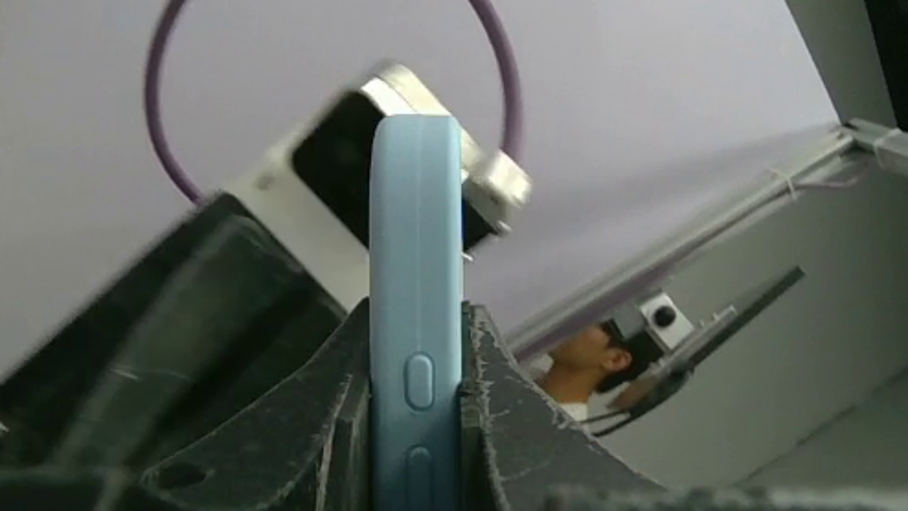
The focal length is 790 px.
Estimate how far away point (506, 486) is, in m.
0.068
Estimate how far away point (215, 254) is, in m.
0.204
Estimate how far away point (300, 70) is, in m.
0.748
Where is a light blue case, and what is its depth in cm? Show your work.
Position in the image: (412, 214)
Edges: (372, 366), (462, 366)
Span in the image = 462 − 372 = 90 px
Physical span ≈ 1.1 cm
Distance from the camera = focal length × physical span ÷ span in the image = 790 × 1.1 ÷ 90 = 9.7 cm
